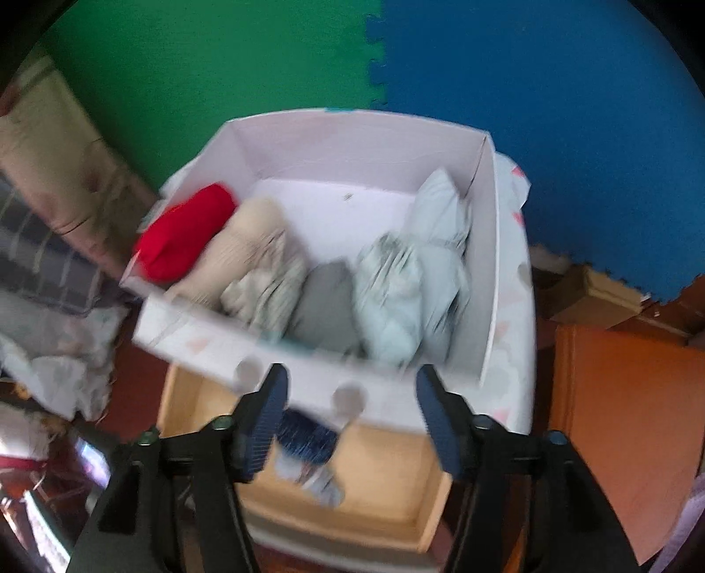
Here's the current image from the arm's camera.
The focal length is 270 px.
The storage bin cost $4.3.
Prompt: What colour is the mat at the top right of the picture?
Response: Blue

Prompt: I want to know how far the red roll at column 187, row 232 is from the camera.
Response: About 21.2 cm

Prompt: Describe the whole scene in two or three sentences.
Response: An open white drawer or bin holds a row of rolled or bundled fabric items in red, beige, grey and pale tones. Below it is a light wooden compartment with a dark blue and a pale piece of cloth inside, and two dark gripper fingers reach in from the bottom. Green and blue interlocking mats are at the top, with cloth heaped on the left and brown surfaces on the right.

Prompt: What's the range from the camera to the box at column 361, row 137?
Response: About 26.3 cm

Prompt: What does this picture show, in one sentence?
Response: It shows a gripper in front of an open white container of rolled-up cloth items, with a light wooden compartment below it.

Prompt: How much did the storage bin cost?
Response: $4.3

